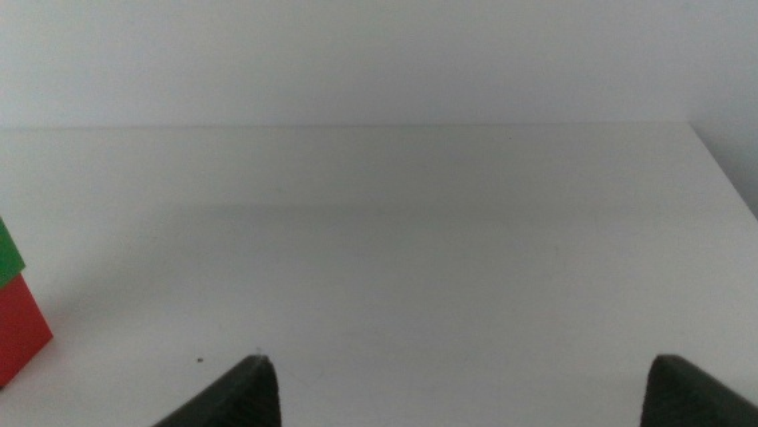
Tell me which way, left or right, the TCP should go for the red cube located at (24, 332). left
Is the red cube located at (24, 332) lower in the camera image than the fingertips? no
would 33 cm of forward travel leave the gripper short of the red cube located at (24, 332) no
